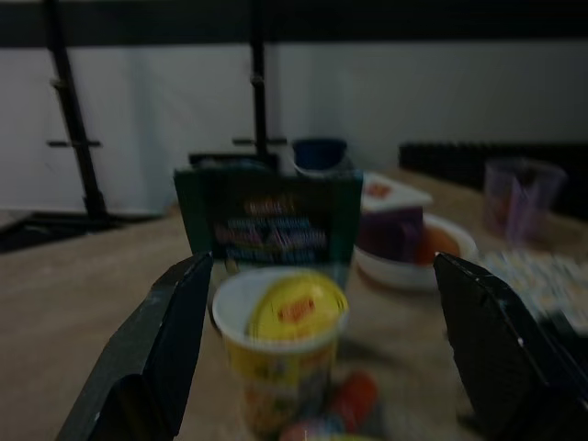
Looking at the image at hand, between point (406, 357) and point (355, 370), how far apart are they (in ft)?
0.173

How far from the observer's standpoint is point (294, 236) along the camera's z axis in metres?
0.328

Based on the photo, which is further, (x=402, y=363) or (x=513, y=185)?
(x=513, y=185)

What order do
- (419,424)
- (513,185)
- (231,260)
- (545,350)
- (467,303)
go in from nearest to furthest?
(545,350) → (467,303) → (419,424) → (231,260) → (513,185)

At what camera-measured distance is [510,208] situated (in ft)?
1.888

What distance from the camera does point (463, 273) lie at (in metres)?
0.090

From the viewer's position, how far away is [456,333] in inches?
3.64

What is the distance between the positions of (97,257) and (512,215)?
636mm

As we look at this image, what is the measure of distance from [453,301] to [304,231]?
9.19 inches

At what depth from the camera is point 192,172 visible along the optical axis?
12.19 inches

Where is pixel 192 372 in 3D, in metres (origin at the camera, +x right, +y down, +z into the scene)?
(-0.025, 0.037, 0.086)

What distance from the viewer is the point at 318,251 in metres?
0.332

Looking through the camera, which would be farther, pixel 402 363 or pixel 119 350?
pixel 402 363

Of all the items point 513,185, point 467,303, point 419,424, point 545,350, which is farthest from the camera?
point 513,185

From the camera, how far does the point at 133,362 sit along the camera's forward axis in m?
0.064

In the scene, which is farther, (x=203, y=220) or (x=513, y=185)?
(x=513, y=185)

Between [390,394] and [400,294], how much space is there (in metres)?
0.157

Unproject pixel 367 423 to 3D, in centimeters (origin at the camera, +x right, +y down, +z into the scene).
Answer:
(5.4, 15.6, 27.5)

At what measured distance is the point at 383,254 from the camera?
0.467 m

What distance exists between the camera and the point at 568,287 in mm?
422

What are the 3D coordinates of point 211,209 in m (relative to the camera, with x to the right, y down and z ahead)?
(-0.076, -0.009, 0.326)

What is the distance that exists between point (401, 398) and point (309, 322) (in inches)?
4.14
